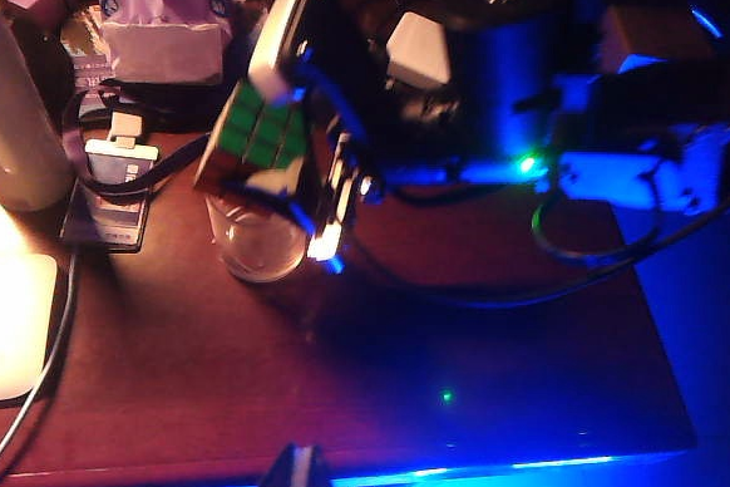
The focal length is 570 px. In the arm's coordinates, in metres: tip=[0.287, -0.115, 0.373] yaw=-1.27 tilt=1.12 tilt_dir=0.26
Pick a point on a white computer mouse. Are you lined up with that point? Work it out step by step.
White computer mouse: at (1, 340)
Where the gripper would land, going straight down: below the image
Error right in the image ≈ -0.220 m
Error up in the image ≈ 0.141 m
Image right, in the arm's axes = (cos(yaw), sin(yaw)) = (cos(-1.27), sin(-1.27)) = (0.296, -0.955)
Image up, in the arm's axes = (-sin(yaw), cos(yaw)) = (0.955, 0.296)
Move = error right * image right + error up * image up = -0.220 * (0.296, -0.955) + 0.141 * (0.955, 0.296) = (0.070, 0.252) m
Target = tip + move = (0.287, -0.115) + (0.070, 0.252) = (0.357, 0.137) m
Length of the move = sqrt(0.070^2 + 0.252^2) = 0.262 m
Lined up (within 0.02 m)? 0.262 >= 0.02, so no
